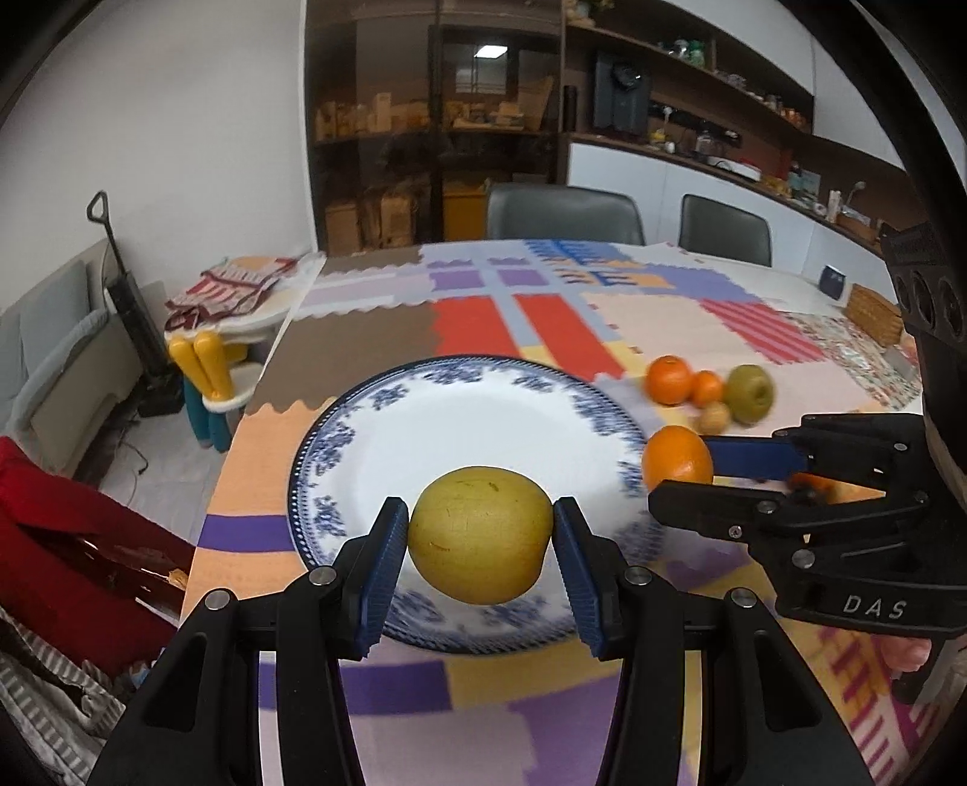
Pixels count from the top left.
Give the 3D coordinates of the yellow-green pear relative to the camera origin, in cm, with the axis convention x right, y down, z forward. Answer: (0.0, 3.5, 10.2)
